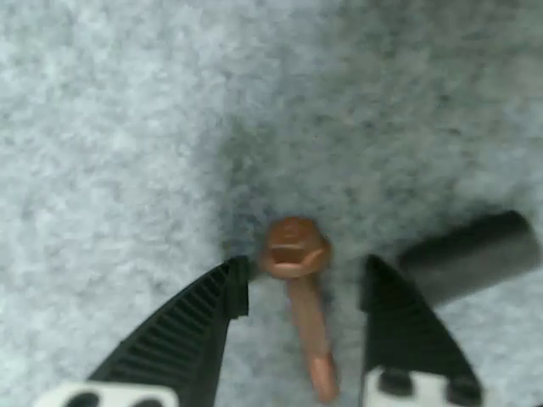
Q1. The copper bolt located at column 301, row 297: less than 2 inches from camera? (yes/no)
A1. No

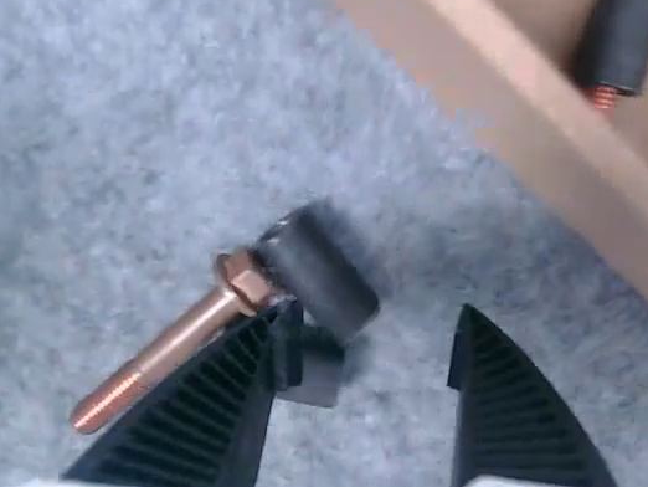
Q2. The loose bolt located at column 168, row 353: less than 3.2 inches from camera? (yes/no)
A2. No

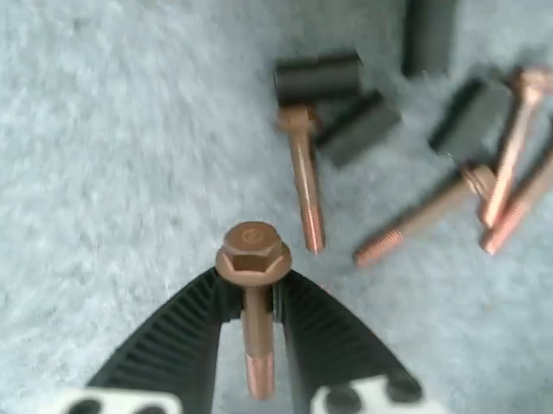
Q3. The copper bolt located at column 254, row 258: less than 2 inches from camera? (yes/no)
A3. No

